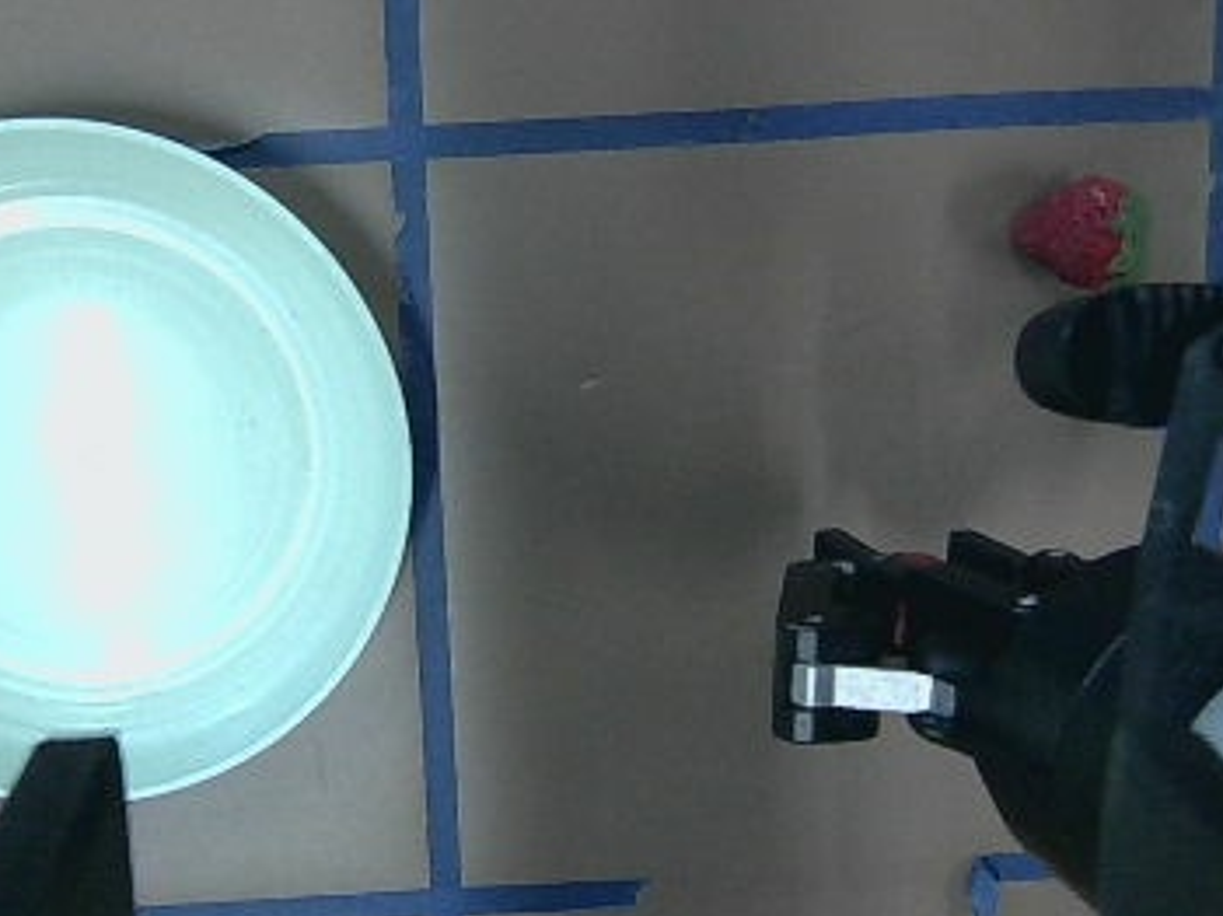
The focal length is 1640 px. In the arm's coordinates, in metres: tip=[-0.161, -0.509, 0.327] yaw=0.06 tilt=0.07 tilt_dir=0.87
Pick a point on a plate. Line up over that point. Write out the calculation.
Plate: at (61, 459)
Where the gripper would land: (510, 338)
Gap right in the picture ≈ -0.132 m
Gap up in the picture ≈ -0.032 m
Picture right, in the arm's axes = (cos(yaw), sin(yaw)) = (cos(0.06), sin(0.06)) = (0.998, 0.060)
Picture up, in the arm's axes = (-sin(yaw), cos(yaw)) = (-0.060, 0.998)
Move = gap right × picture right + gap up × picture up = -0.132 × (0.998, 0.060) + (-0.032) × (-0.060, 0.998) = (-0.130, -0.040) m
Goal = tip + move = (-0.161, -0.509) + (-0.130, -0.040) = (-0.291, -0.549) m
Distance to move = √((-0.130)² + (-0.040)²) = 0.136 m
Lined up before the move (within 0.02 m)? 0.136 ≥ 0.02, so no
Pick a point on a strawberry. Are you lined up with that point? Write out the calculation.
Strawberry: at (1084, 229)
Where the gripper would land: (510, 338)
Gap right in the picture ≈ 0.159 m
Gap up in the picture ≈ 0.032 m
Picture right, in the arm's axes = (cos(yaw), sin(yaw)) = (cos(0.06), sin(0.06)) = (0.998, 0.060)
Picture up, in the arm's axes = (-sin(yaw), cos(yaw)) = (-0.060, 0.998)
Move = gap right × picture right + gap up × picture up = 0.159 × (0.998, 0.060) + 0.032 × (-0.060, 0.998) = (0.157, 0.041) m
Goal = tip + move = (-0.161, -0.509) + (0.157, 0.041) = (-0.004, -0.468) m
Distance to move = √(0.157² + 0.041²) = 0.162 m
Lined up (within 0.02 m)? 0.162 ≥ 0.02, so no
